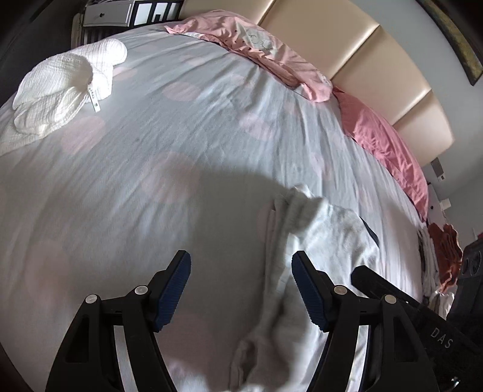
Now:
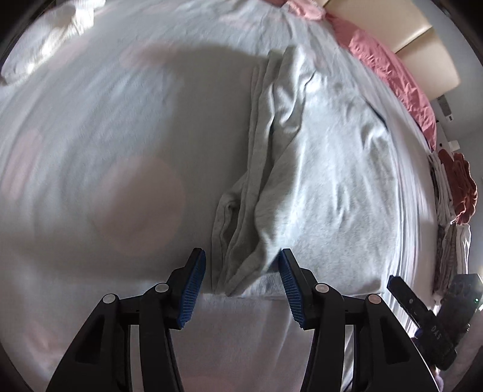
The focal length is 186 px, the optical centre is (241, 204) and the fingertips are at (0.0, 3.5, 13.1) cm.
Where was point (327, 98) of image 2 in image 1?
[328, 229]
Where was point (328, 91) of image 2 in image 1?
[331, 220]
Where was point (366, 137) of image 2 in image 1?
[356, 260]
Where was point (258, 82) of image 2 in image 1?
[275, 233]
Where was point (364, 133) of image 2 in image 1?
[355, 257]
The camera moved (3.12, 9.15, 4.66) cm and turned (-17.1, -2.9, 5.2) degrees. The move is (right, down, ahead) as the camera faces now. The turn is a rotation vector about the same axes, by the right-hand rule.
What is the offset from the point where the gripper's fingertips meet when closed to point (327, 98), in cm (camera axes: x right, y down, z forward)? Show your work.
Match in image 1: (328, 229)
Lens distortion: too large to triangulate
Depth ≈ 17.9 cm
Right of the camera ≈ 10.3 cm
Down from the camera ≈ -12.7 cm
Offset = (right, down, depth) - fingertips = (10.3, -12.7, 17.9) - (0.0, 3.5, 13.1) = (10.3, -16.2, 4.8) cm
Between the fingers? no
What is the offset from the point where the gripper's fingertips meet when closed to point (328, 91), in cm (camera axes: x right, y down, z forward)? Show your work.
Match in image 1: (331, 220)
Lens distortion: too large to triangulate
Depth ≈ 18.3 cm
Right of the camera ≈ 10.9 cm
Down from the camera ≈ -14.2 cm
Offset = (right, down, depth) - fingertips = (10.9, -14.2, 18.3) - (0.0, 3.5, 13.1) = (10.9, -17.7, 5.2) cm
Between the fingers? no
